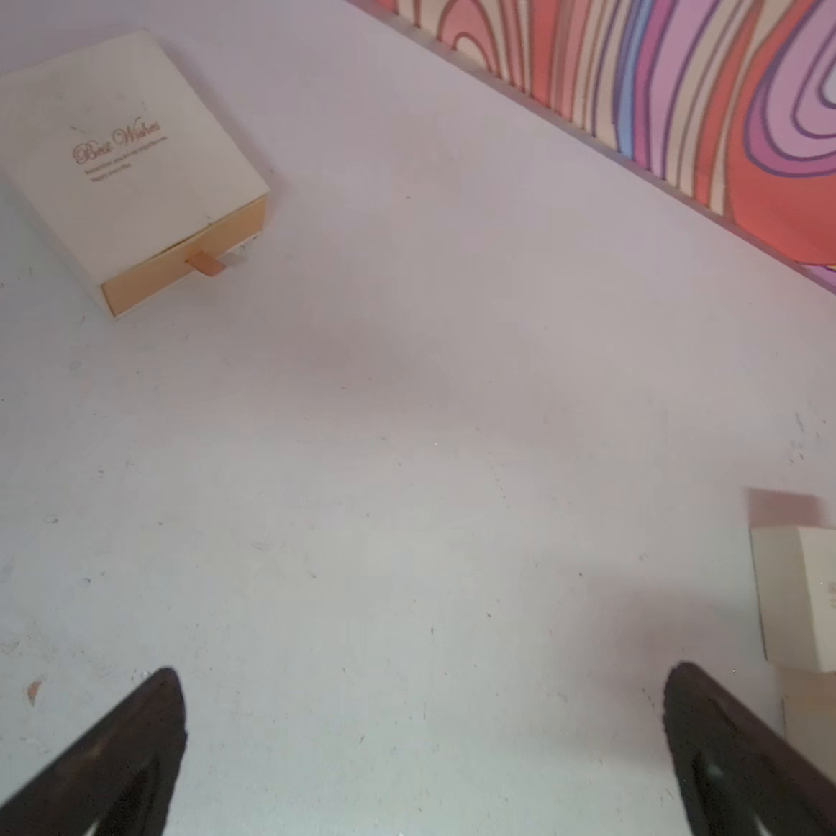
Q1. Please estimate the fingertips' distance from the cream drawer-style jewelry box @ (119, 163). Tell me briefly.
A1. Something like 23.4 centimeters.

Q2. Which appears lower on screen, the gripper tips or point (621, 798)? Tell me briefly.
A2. Point (621, 798) is lower in the shot.

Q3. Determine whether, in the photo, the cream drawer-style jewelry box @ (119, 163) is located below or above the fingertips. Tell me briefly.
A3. The cream drawer-style jewelry box @ (119, 163) appears above the fingertips in the photo.

